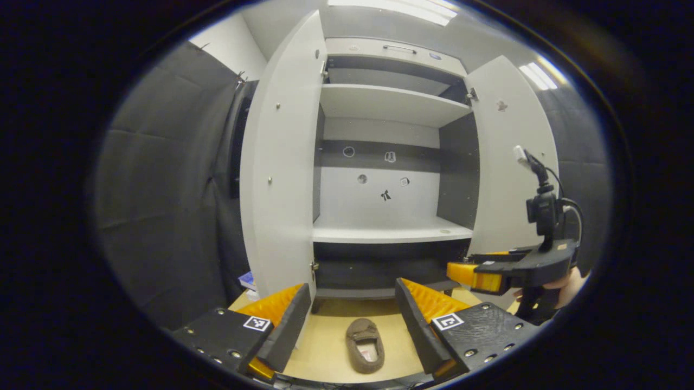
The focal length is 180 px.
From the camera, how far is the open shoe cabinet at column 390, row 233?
about 43.0 centimeters
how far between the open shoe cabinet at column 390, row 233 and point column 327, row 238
about 16.3 centimeters
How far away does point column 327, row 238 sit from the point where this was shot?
about 38.7 centimeters
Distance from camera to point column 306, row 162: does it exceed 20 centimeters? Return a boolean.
true
